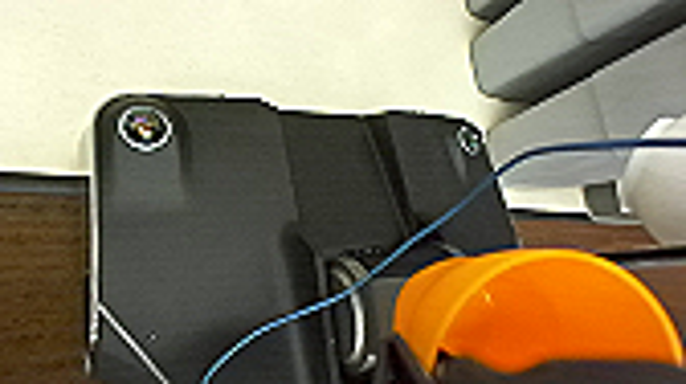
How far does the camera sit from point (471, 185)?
roughly 665 mm

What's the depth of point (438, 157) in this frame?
roughly 651 mm

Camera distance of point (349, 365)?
roughly 385 mm

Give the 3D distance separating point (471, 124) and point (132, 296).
roughly 620 mm

